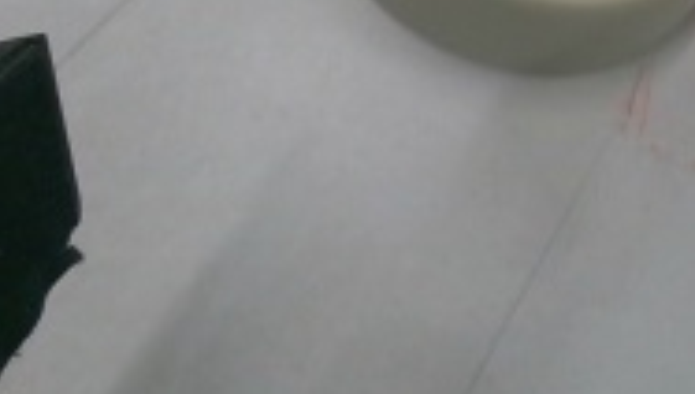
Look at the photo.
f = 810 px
Tell me how far into the scene the surface at <403, 276> sits, measured from the camera.
13.9 centimetres.

the depth at the surface at <429, 98>?
15.2 centimetres.

Along the viewing direction, how far away is the surface at <351, 57>?
15.5 centimetres.

